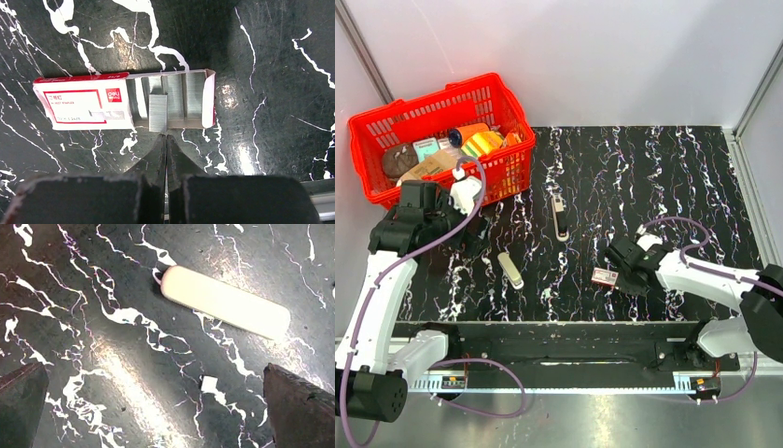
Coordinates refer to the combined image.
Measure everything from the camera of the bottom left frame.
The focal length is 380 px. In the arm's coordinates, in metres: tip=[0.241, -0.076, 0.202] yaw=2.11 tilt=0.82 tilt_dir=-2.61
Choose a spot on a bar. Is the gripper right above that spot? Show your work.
Bar: at (224, 303)
Going straight down, the gripper lands at: (152, 334)
Offset right in the picture ≈ 0.056 m
Offset up in the picture ≈ 0.029 m
Picture right, in the arm's axes = (cos(yaw), sin(yaw)) = (cos(2.11), sin(2.11)) = (-0.513, 0.858)
Picture up, in the arm's axes = (-sin(yaw), cos(yaw)) = (-0.858, -0.513)
Move = offset right * picture right + offset up * picture up = 0.056 * (-0.513, 0.858) + 0.029 * (-0.858, -0.513) = (-0.054, 0.033) m
Goal = tip + move = (0.241, -0.076) + (-0.054, 0.033) = (0.187, -0.043) m
Length of the move = sqrt((-0.054)^2 + 0.033^2) = 0.063 m
Lined up (within 0.02 m)? 0.063 >= 0.02, so no
